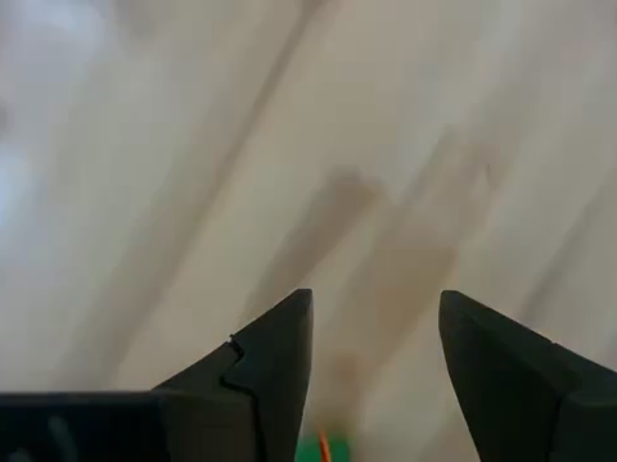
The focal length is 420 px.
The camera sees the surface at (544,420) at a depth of 58 millimeters.
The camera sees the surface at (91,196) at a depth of 274 millimeters.
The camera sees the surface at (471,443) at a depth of 231 millimeters.
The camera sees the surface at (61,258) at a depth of 278 millimeters.
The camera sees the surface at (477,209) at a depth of 231 millimeters.
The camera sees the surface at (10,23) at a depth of 284 millimeters.
